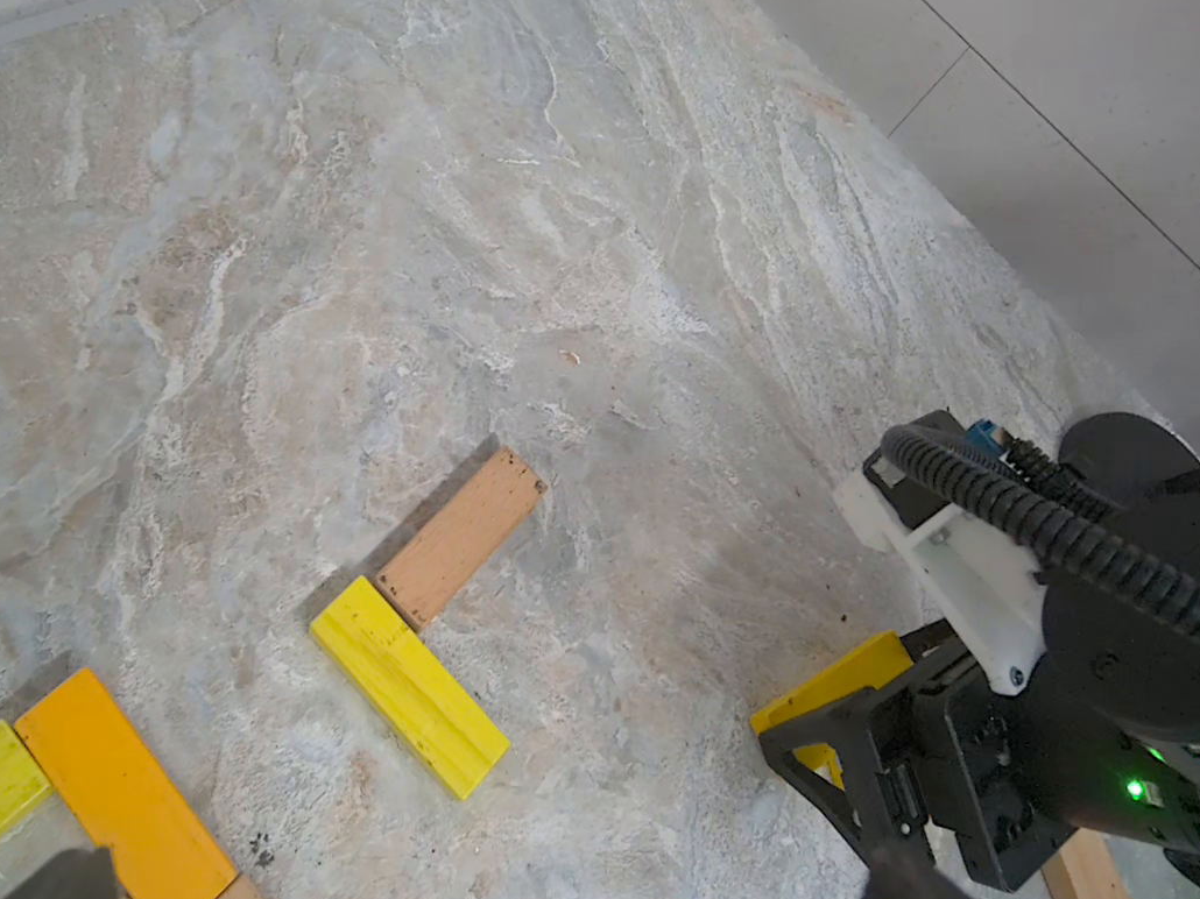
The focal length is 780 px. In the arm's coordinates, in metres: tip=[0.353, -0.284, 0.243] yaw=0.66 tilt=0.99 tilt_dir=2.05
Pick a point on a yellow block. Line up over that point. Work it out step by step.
Yellow block: at (437, 717)
Going straight down, the gripper lands at: (324, 879)
Error right in the picture ≈ 0.039 m
Error up in the picture ≈ 0.053 m
Picture right, in the arm's axes = (cos(yaw), sin(yaw)) = (cos(0.66), sin(0.66)) = (0.790, 0.613)
Picture up, in the arm's axes = (-sin(yaw), cos(yaw)) = (-0.613, 0.790)
Move = error right * picture right + error up * picture up = 0.039 * (0.790, 0.613) + 0.053 * (-0.613, 0.790) = (-0.002, 0.066) m
Target = tip + move = (0.353, -0.284) + (-0.002, 0.066) = (0.351, -0.218) m
Distance to move = sqrt((-0.002)^2 + 0.066^2) = 0.066 m
Already lined up (within 0.02 m)? 0.066 >= 0.02, so no
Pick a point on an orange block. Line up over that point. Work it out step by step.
Orange block: at (173, 868)
Going straight down, the gripper lands at: (324, 879)
Error right in the picture ≈ -0.052 m
Error up in the picture ≈ 0.003 m
Picture right, in the arm's axes = (cos(yaw), sin(yaw)) = (cos(0.66), sin(0.66)) = (0.790, 0.613)
Picture up, in the arm's axes = (-sin(yaw), cos(yaw)) = (-0.613, 0.790)
Move = error right * picture right + error up * picture up = -0.052 * (0.790, 0.613) + 0.003 * (-0.613, 0.790) = (-0.043, -0.030) m
Target = tip + move = (0.353, -0.284) + (-0.043, -0.030) = (0.310, -0.314) m
Distance to move = sqrt((-0.043)^2 + (-0.030)^2) = 0.052 m
Already lined up (within 0.02 m)? 0.052 >= 0.02, so no
